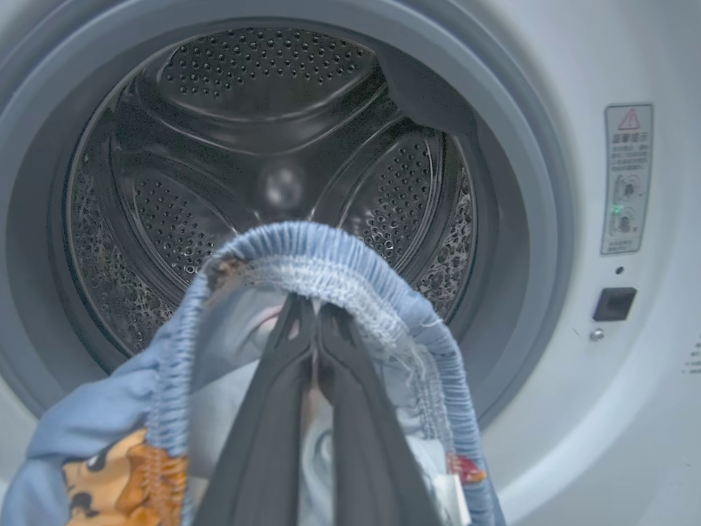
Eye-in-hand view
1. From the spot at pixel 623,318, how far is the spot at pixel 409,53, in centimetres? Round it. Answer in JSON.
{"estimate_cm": 21}
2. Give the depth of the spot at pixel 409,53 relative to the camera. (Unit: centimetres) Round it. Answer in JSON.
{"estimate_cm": 15}
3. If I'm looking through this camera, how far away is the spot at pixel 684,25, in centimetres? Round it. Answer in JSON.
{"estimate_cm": 15}
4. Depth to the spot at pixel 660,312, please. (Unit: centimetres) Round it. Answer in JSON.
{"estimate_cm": 23}
